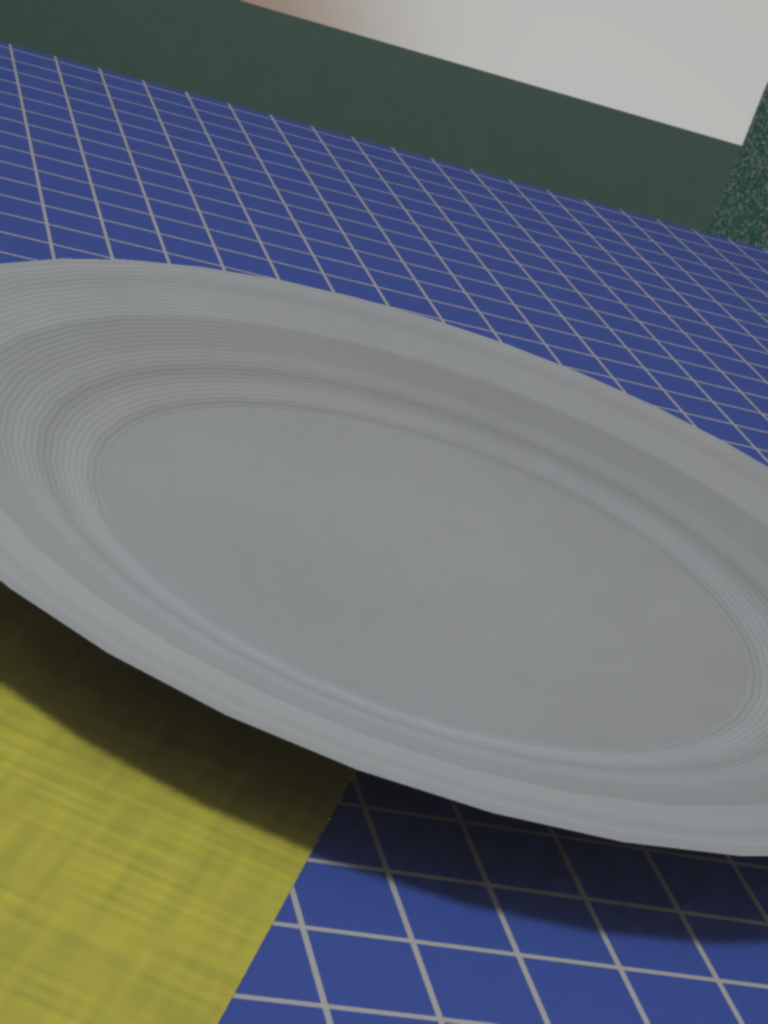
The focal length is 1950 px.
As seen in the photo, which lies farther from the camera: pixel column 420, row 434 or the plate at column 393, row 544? pixel column 420, row 434
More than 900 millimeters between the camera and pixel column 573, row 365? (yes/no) no
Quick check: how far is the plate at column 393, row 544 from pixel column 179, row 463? approx. 53 millimeters
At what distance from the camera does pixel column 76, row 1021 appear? approx. 271 millimeters
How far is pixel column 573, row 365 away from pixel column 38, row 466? approx. 269 millimeters
